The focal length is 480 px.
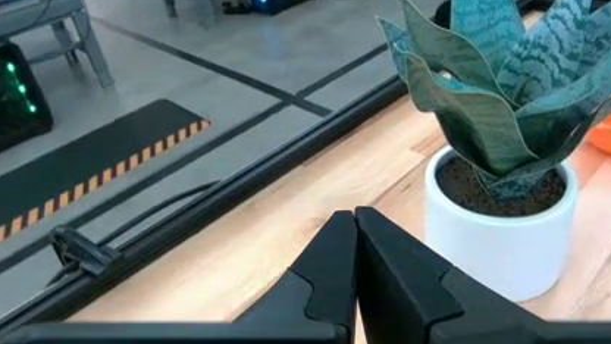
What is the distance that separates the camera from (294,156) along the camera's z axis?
484mm

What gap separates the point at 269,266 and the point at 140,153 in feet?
6.089

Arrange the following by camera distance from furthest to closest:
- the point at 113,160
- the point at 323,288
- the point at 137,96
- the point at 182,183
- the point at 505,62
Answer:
the point at 137,96
the point at 113,160
the point at 182,183
the point at 505,62
the point at 323,288

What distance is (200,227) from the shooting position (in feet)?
1.415

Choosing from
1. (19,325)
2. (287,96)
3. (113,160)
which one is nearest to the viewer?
(19,325)

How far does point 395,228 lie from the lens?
93 millimetres

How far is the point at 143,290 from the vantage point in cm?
38.4

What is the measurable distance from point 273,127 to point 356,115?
1607 mm

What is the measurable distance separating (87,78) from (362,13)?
1799 millimetres

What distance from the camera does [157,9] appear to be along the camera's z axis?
12.771 feet

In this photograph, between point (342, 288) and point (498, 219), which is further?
point (498, 219)

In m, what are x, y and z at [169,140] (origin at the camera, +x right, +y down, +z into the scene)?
(-0.615, -0.144, 2.153)

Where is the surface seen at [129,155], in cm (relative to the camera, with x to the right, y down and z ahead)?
(-77.4, -7.6, 209.7)

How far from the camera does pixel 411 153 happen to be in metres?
0.475

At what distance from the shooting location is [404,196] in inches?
16.78

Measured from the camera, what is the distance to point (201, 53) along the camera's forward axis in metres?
2.963

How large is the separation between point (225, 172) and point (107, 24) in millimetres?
2532

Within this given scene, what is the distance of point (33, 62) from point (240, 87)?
1.481m

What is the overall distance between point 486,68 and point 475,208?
107 millimetres

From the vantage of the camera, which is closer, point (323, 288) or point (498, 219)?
point (323, 288)

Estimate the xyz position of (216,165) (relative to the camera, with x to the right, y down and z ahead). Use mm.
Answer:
(-359, -28, 1931)

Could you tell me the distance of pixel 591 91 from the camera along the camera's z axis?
210 mm

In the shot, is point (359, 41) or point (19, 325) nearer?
point (19, 325)
